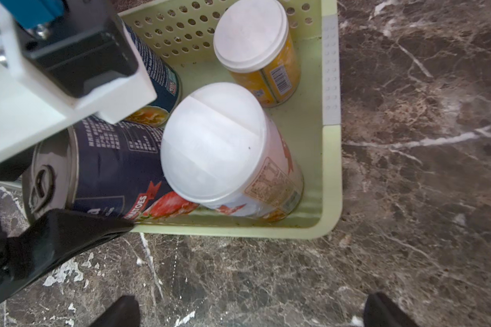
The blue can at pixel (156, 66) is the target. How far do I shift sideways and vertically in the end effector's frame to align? left 10.3 cm; up 4.8 cm
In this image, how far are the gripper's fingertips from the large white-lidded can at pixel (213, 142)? 8.0 cm
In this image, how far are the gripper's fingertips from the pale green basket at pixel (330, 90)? 13.0 cm
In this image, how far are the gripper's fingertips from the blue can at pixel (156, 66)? 26.3 cm
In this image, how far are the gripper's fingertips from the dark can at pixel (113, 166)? 11.0 cm
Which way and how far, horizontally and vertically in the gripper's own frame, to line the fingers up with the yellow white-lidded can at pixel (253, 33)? right 0.3 cm; up 8.0 cm
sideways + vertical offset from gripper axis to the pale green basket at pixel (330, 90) right 5.2 cm; up 5.1 cm
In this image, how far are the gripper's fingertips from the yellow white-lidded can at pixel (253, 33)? 19.1 cm
